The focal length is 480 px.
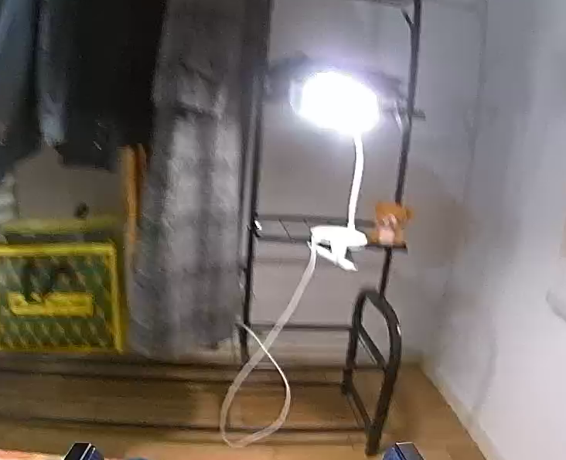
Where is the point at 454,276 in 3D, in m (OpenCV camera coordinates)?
(0.585, 0.141, 1.549)

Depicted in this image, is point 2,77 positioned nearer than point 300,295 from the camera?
Yes

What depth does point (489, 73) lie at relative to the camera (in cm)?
135.2

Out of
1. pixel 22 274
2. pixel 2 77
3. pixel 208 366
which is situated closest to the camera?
pixel 2 77

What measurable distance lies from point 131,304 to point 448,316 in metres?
1.101

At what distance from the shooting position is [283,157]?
54.43 inches

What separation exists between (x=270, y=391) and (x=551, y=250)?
90.4cm

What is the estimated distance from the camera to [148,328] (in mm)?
901

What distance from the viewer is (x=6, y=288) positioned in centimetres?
96.1

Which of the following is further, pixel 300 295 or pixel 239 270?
pixel 300 295

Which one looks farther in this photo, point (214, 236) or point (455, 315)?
point (455, 315)

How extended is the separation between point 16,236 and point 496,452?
1390mm

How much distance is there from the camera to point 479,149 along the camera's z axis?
141.2 centimetres

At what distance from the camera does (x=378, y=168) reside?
1.414 meters

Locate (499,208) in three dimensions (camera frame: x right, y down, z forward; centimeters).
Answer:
(62.6, -8.4, 128.2)

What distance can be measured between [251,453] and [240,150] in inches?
28.82

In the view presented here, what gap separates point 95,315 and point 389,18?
1.234 metres

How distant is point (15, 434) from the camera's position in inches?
39.91

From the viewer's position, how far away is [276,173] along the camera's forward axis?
4.563 ft

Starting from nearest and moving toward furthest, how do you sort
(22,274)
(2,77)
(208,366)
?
(2,77)
(22,274)
(208,366)

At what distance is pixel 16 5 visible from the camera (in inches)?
26.83

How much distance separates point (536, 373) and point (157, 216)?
950mm

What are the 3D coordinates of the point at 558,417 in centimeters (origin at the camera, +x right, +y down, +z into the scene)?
(64.9, 39.6, 90.2)
